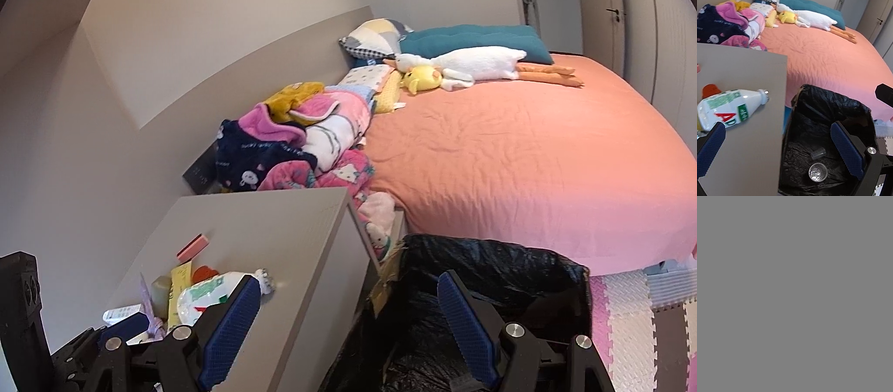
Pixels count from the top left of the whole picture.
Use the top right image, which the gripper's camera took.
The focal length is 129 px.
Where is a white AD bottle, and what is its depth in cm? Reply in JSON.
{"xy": [730, 109], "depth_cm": 21.0}
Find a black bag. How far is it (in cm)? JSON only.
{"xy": [847, 107], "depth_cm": 46.0}
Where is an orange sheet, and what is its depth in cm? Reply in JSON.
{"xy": [830, 65], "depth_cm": 92.9}
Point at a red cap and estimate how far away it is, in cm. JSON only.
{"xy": [711, 89], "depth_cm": 23.0}
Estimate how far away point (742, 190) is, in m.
0.157
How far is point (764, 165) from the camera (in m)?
0.194
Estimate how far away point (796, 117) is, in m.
0.533
